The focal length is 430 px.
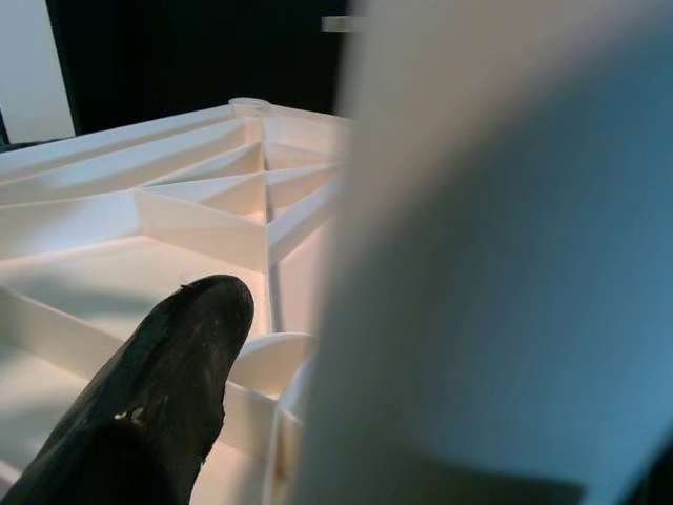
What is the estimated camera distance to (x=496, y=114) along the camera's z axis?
7.1cm

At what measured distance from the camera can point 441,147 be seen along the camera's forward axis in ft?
0.266

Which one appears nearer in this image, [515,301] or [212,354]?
[515,301]

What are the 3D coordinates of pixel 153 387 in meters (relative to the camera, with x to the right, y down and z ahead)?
(-0.027, 0.020, 0.061)

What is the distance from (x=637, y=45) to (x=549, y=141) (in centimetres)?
1.9

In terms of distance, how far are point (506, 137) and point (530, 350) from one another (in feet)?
0.111

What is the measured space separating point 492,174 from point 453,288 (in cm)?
1.9

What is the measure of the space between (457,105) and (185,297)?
6.4 cm

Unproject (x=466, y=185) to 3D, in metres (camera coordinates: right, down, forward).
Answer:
(0.021, -0.011, 0.070)

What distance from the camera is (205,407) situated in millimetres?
73

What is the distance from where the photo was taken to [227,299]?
0.090m

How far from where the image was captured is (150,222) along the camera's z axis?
11.08 inches

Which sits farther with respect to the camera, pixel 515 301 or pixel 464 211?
pixel 464 211

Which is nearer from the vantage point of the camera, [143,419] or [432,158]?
[143,419]

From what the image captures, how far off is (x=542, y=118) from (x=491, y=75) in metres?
0.012

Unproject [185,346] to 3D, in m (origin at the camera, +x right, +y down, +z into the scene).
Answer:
(-0.025, 0.016, 0.070)

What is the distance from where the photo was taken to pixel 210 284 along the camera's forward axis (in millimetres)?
90

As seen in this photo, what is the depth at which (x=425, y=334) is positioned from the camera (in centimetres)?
6.3

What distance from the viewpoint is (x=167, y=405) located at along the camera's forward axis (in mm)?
62

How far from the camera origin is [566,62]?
0.067 meters
